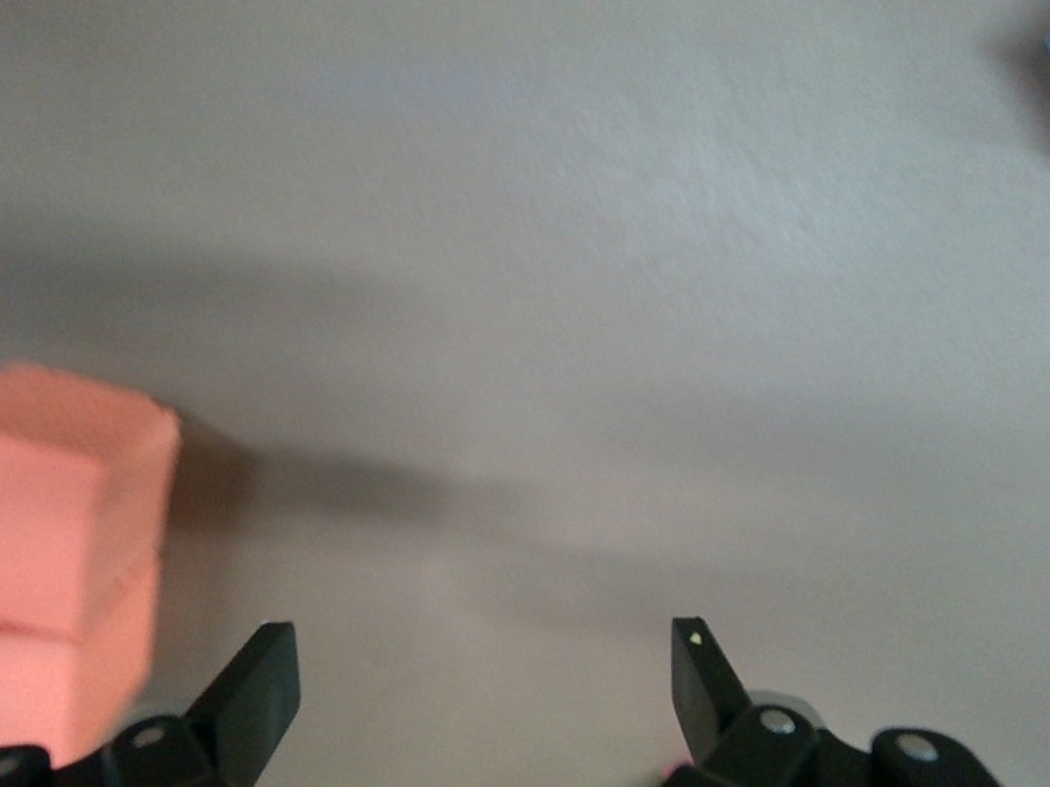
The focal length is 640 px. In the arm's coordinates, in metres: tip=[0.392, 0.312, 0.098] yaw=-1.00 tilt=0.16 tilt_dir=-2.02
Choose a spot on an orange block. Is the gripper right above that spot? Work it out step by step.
Orange block: at (89, 446)
Going straight down, the gripper lands at: (479, 479)
Gap right in the image: about -0.121 m
Gap up in the image: about 0.036 m
Image right, in the arm's axes = (cos(yaw), sin(yaw)) = (cos(-1.00), sin(-1.00)) = (0.540, -0.841)
Image up, in the arm's axes = (-sin(yaw), cos(yaw)) = (0.841, 0.540)
Move = gap right * image right + gap up * image up = -0.121 * (0.540, -0.841) + 0.036 * (0.841, 0.540) = (-0.035, 0.121) m
New position = tip + move = (0.392, 0.312) + (-0.035, 0.121) = (0.357, 0.433) m
Distance to move = sqrt((-0.035)^2 + 0.121^2) = 0.126 m
Lined up (within 0.02 m)? 0.126 >= 0.02, so no
